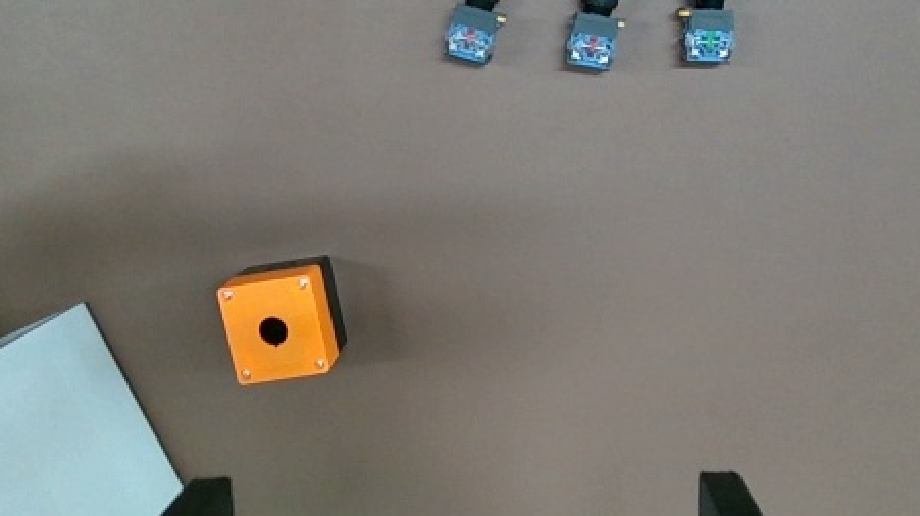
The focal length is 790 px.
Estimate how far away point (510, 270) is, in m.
0.651
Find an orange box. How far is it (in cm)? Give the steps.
Position in the image: (280, 308)
Edge pixels: (227, 333), (339, 310)
Apparent span = √((339 - 227)² + (333 - 310)²) = 114 px
True span ≈ 8.5 cm
Depth = focal length · true span / apparent span = 790 · 8.5 / 114 = 58.9 cm
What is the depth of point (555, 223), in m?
0.643
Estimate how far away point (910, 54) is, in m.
0.614
